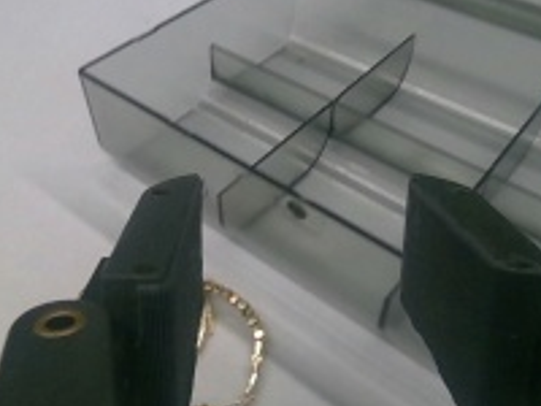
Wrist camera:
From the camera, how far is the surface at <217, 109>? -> 24.5 cm
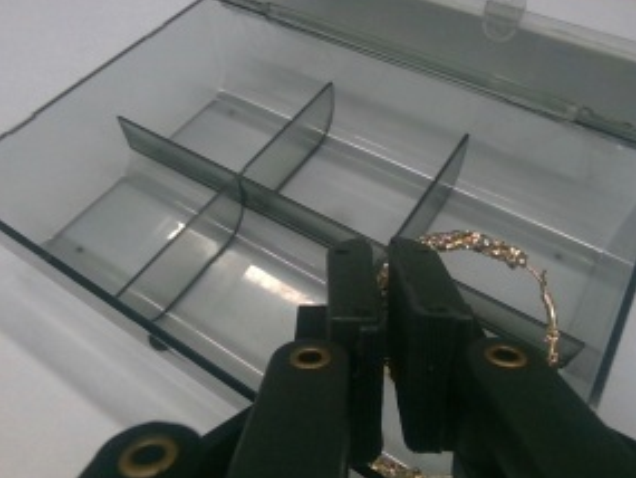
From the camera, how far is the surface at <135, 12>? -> 28.6 cm
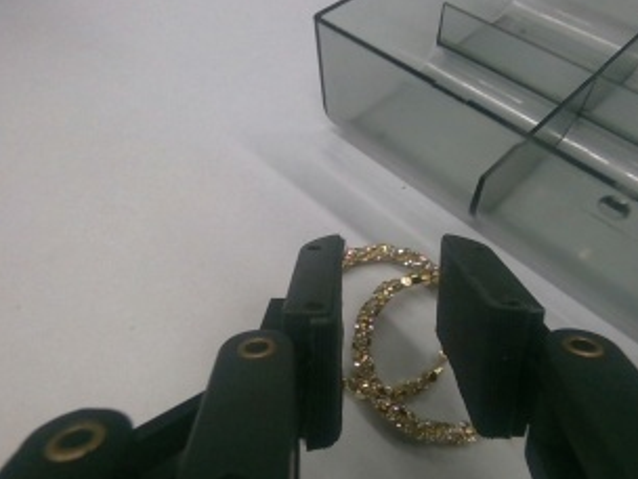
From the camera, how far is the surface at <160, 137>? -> 16.9 cm
